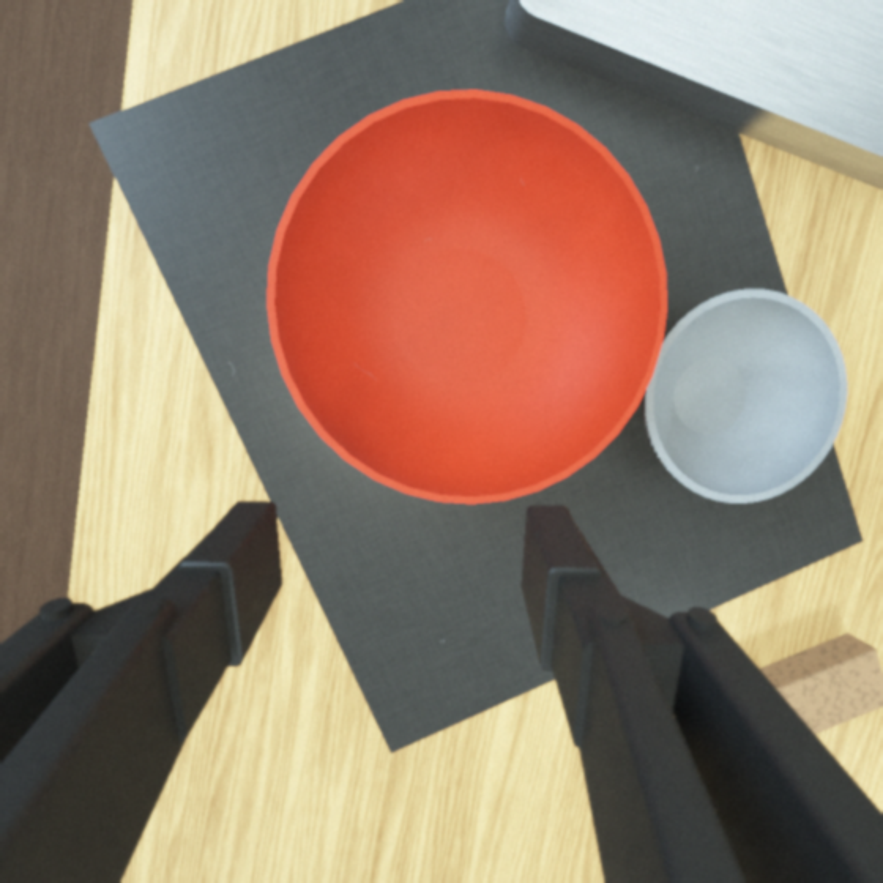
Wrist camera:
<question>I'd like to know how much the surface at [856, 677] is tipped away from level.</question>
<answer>0°</answer>
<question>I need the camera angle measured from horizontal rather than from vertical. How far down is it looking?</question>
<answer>81°</answer>
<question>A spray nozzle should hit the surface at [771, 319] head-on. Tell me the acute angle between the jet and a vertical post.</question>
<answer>54°</answer>
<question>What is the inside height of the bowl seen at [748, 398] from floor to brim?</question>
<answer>3.1 cm</answer>
